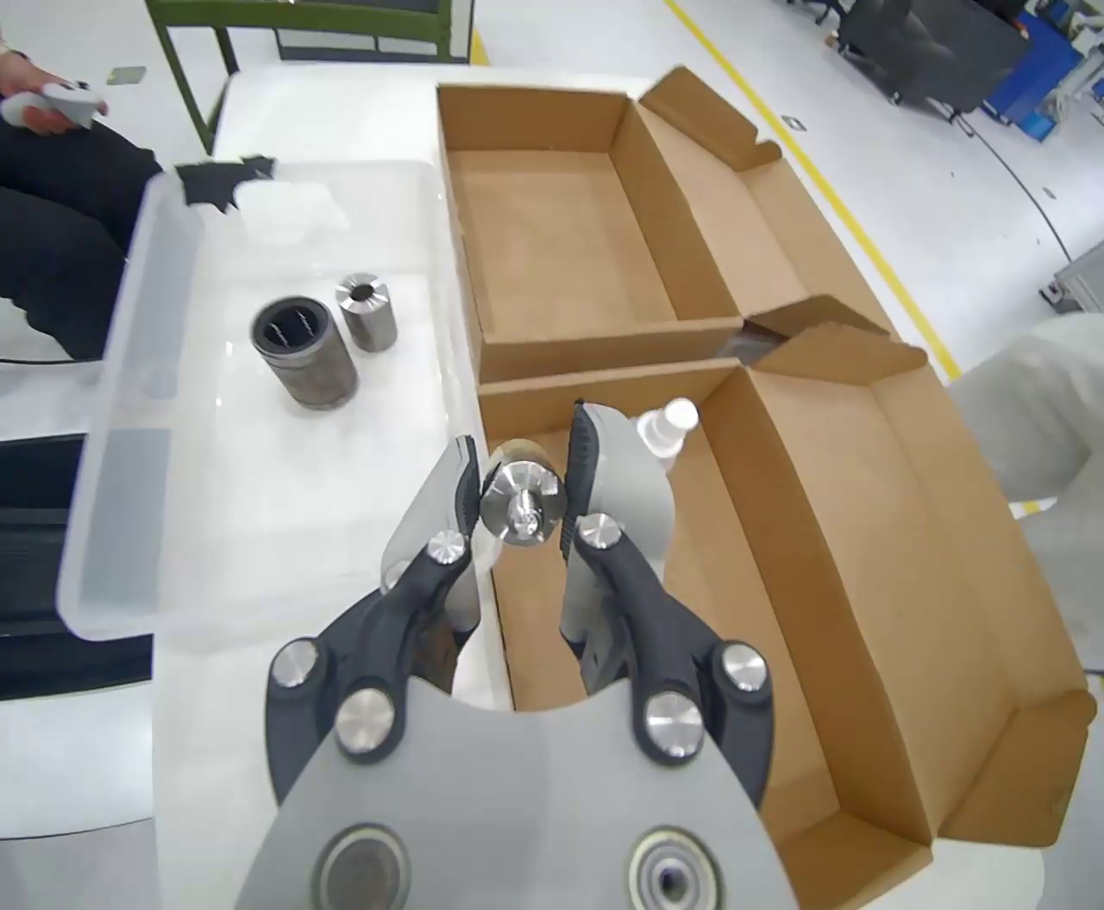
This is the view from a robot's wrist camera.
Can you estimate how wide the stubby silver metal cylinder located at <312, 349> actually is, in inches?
2.0 inches

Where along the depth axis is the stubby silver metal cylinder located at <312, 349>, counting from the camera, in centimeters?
25.9 centimeters

